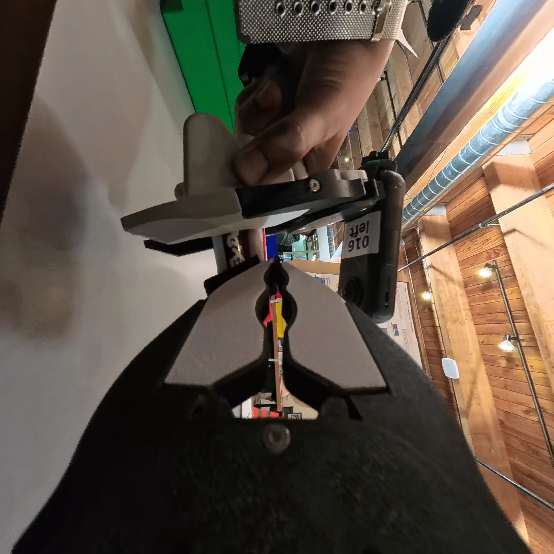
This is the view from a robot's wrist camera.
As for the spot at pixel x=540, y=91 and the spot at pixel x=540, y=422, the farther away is the spot at pixel x=540, y=422.
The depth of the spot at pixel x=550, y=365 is two hundred three centimetres.
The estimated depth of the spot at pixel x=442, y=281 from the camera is three hundred forty centimetres.
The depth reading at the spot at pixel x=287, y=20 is eleven centimetres.
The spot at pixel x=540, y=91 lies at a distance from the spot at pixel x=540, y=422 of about two hundred ninety centimetres.
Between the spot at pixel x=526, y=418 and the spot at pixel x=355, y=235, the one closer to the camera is the spot at pixel x=355, y=235.
